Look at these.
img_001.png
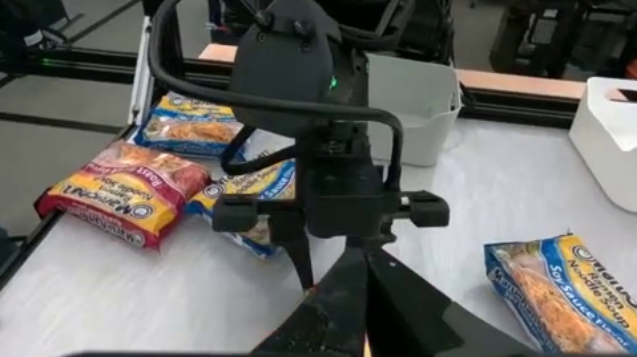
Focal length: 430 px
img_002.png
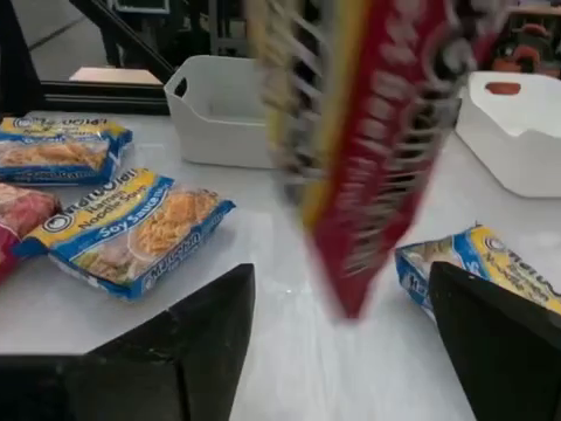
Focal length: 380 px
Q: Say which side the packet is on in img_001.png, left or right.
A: Right
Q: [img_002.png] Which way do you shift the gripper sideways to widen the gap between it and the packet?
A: Right
